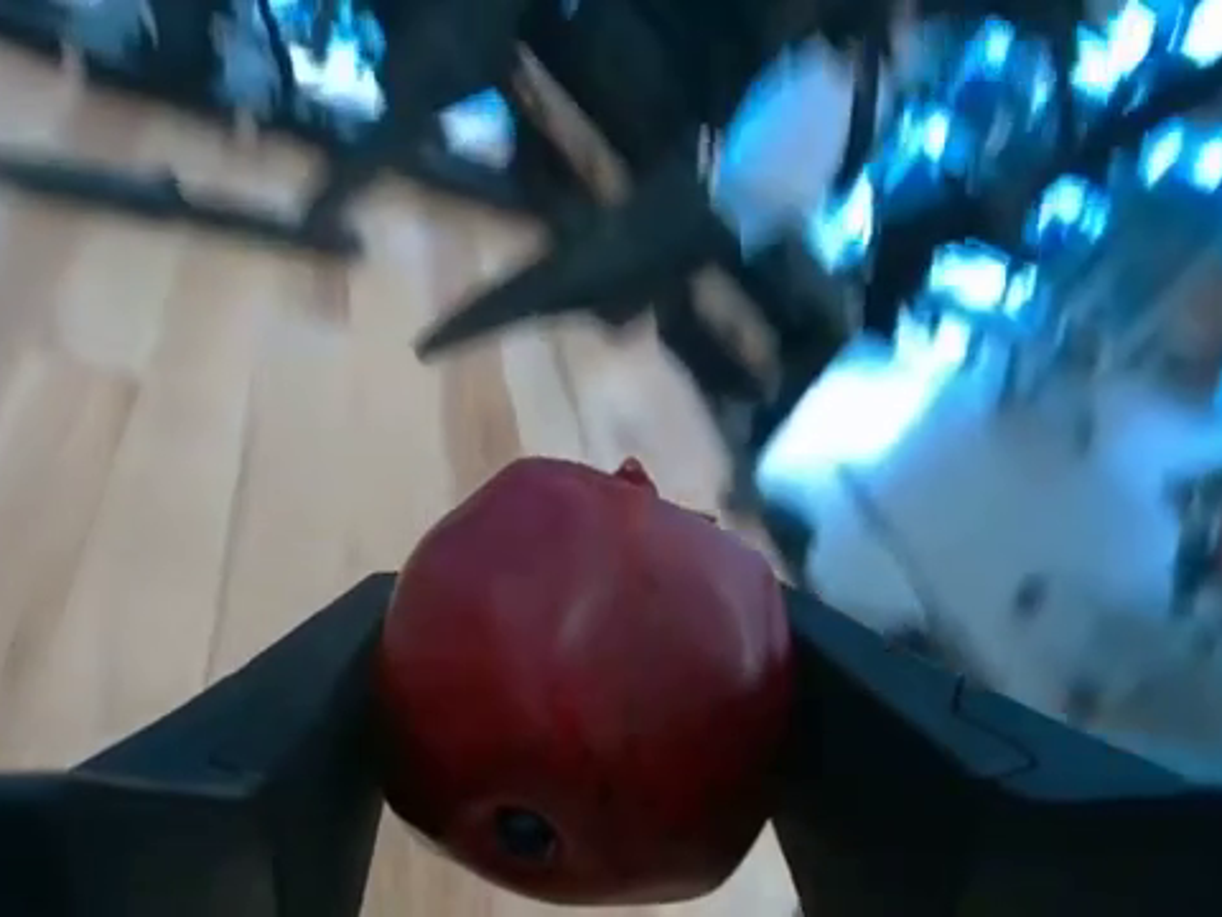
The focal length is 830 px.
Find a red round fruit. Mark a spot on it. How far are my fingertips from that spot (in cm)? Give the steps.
Where the fingertips would meet: at (578, 611), depth ≈ 11.0 cm
Red round fruit: at (584, 648), depth ≈ 7.6 cm
Ahead = object depth - fingertip depth = 7.6 - 11.0 = -3.4 cm
Right of the fingertips ≈ -0.3 cm
Down from the fingertips ≈ -0.2 cm
Straight-line distance = √(ahead² + right² + down²) = √((-3.4)² + (-0.3)² + (-0.2)²) = 3.4 cm
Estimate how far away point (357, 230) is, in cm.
51.9
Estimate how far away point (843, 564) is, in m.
2.107
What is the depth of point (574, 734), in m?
0.075
